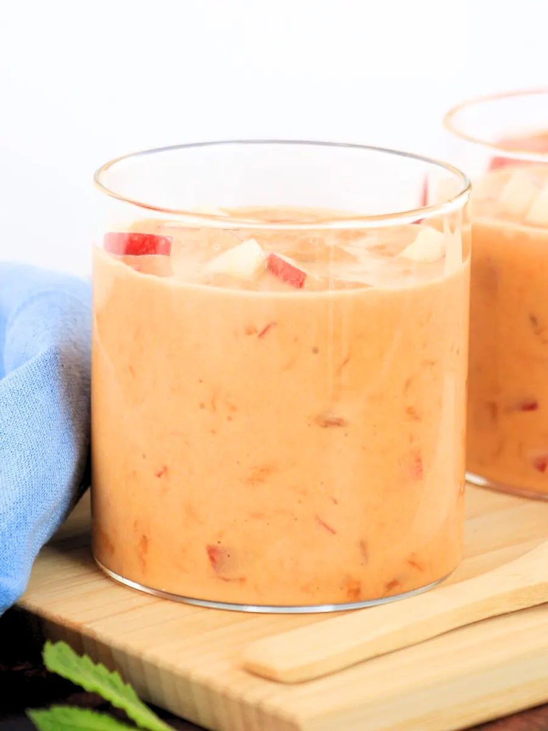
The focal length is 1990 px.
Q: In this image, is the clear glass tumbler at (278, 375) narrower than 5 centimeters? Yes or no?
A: no
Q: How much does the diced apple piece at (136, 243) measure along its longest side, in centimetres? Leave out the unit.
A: 1.4
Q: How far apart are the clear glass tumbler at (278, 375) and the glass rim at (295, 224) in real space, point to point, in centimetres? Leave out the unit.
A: 3.2
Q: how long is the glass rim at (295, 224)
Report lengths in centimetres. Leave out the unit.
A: 7.8
